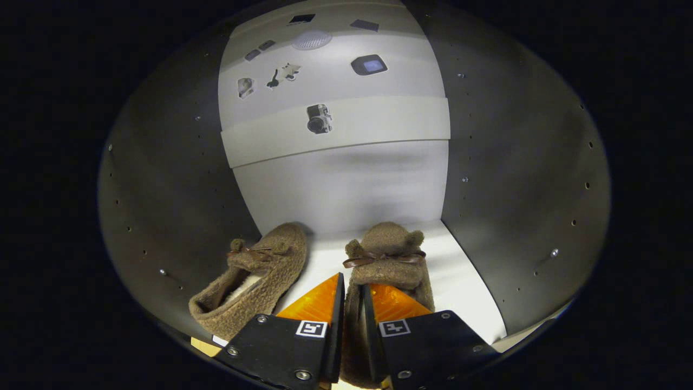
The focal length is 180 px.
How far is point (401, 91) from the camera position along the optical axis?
18.4 centimetres

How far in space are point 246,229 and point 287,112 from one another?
21.8 cm

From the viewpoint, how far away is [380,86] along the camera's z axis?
18.3 centimetres

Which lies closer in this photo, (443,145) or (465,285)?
(465,285)

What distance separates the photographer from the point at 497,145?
4.53 inches

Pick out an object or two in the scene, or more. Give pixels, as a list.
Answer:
- open shoe cabinet (178,179)

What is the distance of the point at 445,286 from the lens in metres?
0.161

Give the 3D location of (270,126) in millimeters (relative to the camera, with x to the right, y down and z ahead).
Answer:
(-112, -119, 206)

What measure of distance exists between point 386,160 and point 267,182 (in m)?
0.176

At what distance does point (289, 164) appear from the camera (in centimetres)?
23.3

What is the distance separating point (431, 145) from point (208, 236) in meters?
0.330

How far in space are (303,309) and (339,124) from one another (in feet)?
0.737

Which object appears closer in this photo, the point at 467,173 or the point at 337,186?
the point at 467,173

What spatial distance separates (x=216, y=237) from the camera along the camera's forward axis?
0.186 metres

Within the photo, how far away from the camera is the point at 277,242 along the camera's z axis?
19.8 centimetres

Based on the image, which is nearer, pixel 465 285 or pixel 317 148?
pixel 465 285

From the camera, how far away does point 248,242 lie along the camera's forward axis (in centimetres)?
25.5

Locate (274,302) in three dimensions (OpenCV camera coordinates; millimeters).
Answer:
(-77, 116, 139)
